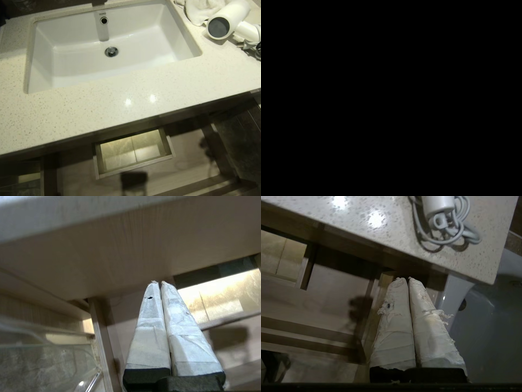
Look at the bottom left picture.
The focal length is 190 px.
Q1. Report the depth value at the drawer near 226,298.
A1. Depth: 68.4 cm.

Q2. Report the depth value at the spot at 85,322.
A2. Depth: 69.3 cm.

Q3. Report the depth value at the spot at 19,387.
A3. Depth: 82.7 cm.

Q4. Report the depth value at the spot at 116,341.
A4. Depth: 62.7 cm.

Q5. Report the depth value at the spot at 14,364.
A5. Depth: 86.6 cm.

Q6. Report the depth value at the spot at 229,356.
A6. Depth: 60.5 cm.

